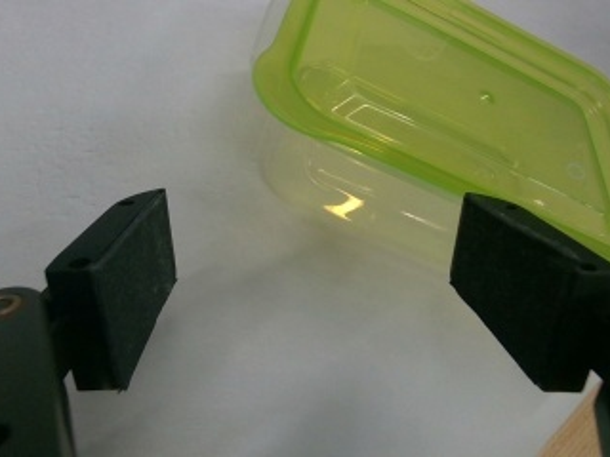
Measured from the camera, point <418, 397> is 5.2 in away.
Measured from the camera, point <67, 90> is 5.5 in away.
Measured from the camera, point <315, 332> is 5.1 in away.
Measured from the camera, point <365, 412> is 4.8 in away.
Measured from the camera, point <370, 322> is 5.4 in away.
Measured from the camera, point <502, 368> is 5.9 in away.
